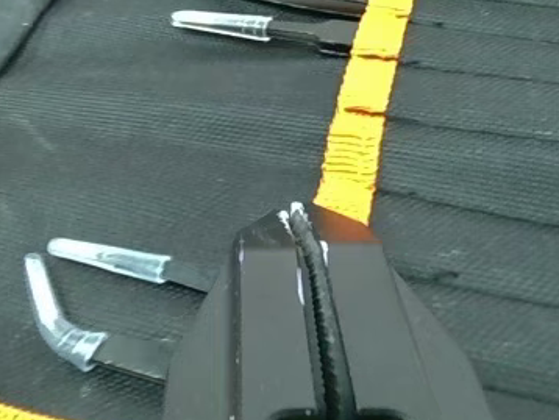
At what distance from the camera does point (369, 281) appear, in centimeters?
~7.6cm

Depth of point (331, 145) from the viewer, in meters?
~0.122m

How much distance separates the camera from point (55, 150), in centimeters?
~12.9cm

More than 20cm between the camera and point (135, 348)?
No

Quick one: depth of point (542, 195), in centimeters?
~11.3cm

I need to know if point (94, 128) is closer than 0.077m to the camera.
No

